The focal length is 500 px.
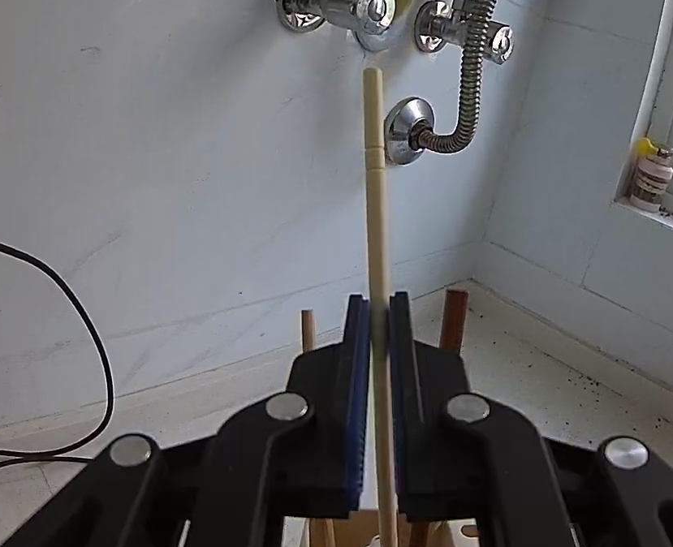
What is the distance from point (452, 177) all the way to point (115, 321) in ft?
1.23

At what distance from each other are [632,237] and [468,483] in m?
0.54

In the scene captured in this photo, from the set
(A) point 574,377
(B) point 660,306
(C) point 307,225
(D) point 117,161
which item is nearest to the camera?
(D) point 117,161

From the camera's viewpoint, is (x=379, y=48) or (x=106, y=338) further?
(x=379, y=48)

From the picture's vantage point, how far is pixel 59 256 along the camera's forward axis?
283mm

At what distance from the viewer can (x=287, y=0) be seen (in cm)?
29.2

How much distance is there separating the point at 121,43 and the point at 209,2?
6.1 cm

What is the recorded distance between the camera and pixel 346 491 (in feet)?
0.23

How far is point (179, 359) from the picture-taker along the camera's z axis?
0.39m

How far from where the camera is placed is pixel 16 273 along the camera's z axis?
268 millimetres

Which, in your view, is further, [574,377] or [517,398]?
[574,377]

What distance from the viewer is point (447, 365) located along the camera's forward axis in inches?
3.80

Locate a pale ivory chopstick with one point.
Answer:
[374,176]

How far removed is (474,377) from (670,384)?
0.25 metres

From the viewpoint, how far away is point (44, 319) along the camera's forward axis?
29.5 centimetres

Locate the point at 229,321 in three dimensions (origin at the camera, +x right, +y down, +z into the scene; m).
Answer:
(-0.090, 0.042, 0.413)

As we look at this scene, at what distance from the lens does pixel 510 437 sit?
7.2 centimetres

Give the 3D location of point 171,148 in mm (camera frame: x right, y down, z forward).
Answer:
(-107, -77, 302)
